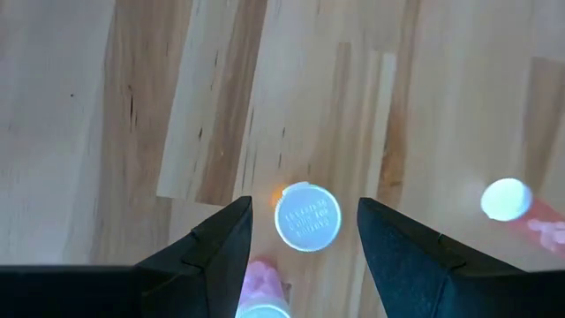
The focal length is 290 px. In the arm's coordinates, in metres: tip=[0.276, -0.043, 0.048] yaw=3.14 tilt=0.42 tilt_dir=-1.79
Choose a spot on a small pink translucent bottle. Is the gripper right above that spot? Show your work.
Small pink translucent bottle: at (510, 206)
Spot straight below the gripper: (290, 198)
Gap right in the image ≈ 0.132 m
Gap up in the image ≈ -0.006 m
Image right, in the arm's axes = (cos(yaw), sin(yaw)) = (cos(3.14), sin(3.14)) = (-1.000, 0.002)
Image up, in the arm's axes = (-sin(yaw), cos(yaw)) = (-0.002, -1.000)
Move = gap right × image right + gap up × image up = 0.132 × (-1.000, 0.002) + (-0.006) × (-0.002, -1.000) = (-0.132, 0.006) m
Goal = tip + move = (0.276, -0.043) + (-0.132, 0.006) = (0.144, -0.037) m
Distance to move = √((-0.132)² + 0.006²) = 0.132 m
Lined up (within 0.02 m)? 0.132 ≥ 0.02, so no
